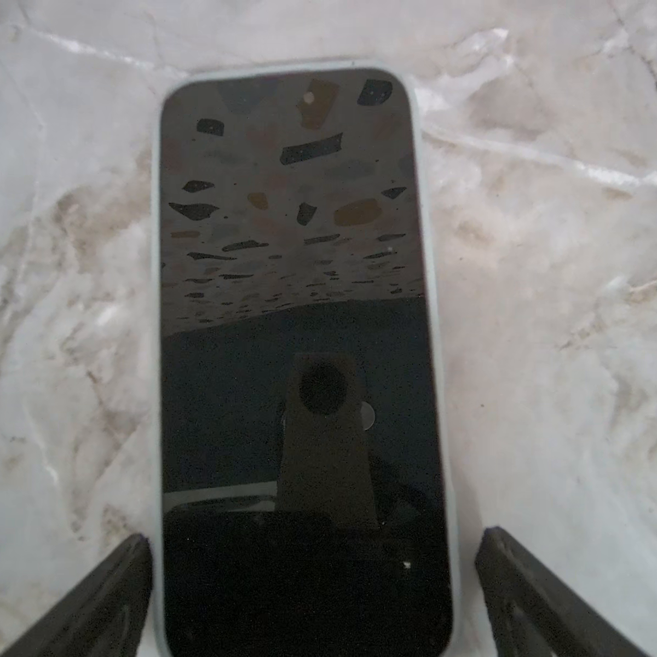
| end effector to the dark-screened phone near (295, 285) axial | 38 mm |
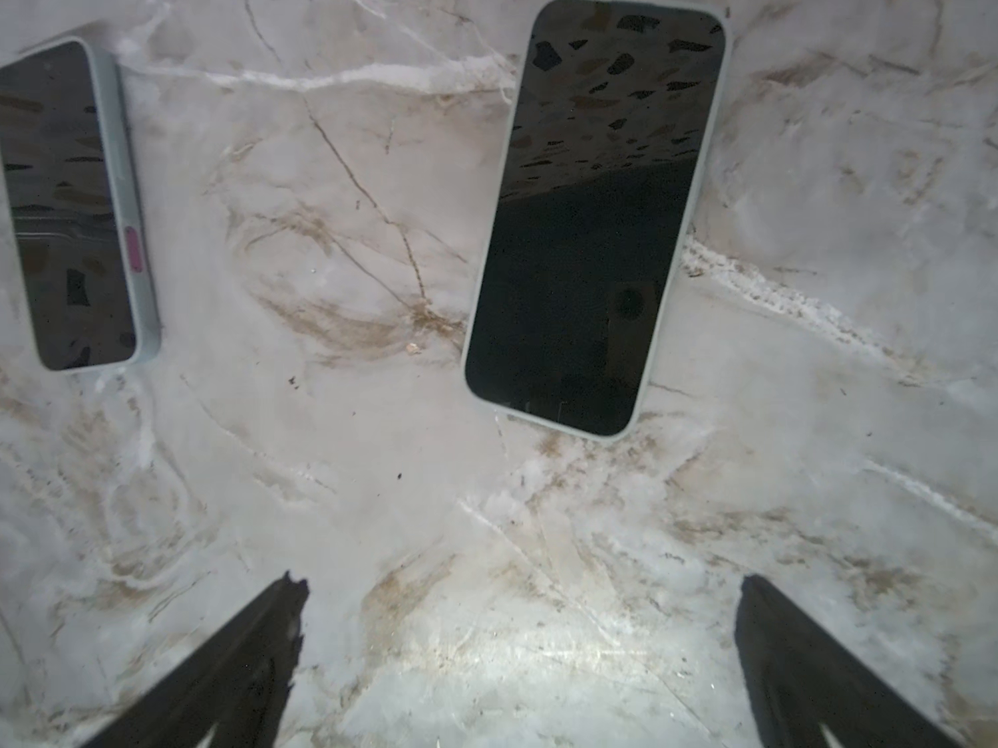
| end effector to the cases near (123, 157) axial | 177 mm |
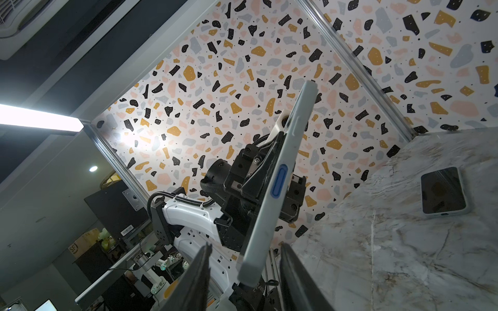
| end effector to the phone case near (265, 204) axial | 17 mm |
